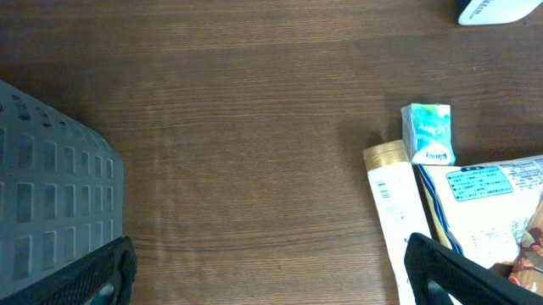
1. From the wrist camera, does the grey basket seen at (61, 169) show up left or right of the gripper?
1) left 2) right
1) left
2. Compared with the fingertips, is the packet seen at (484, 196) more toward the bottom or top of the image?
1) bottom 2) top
2) top
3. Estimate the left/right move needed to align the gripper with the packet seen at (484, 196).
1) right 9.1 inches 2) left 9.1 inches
1) right 9.1 inches
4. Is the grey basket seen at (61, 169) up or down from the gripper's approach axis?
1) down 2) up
1) down
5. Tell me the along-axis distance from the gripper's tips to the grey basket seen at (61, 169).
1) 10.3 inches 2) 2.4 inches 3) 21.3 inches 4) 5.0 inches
4) 5.0 inches
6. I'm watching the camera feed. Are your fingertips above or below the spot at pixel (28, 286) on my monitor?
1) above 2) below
1) above
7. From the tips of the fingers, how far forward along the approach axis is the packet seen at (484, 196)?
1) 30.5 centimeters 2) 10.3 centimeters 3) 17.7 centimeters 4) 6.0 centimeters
3) 17.7 centimeters
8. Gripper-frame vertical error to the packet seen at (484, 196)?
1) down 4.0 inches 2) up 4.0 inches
1) down 4.0 inches
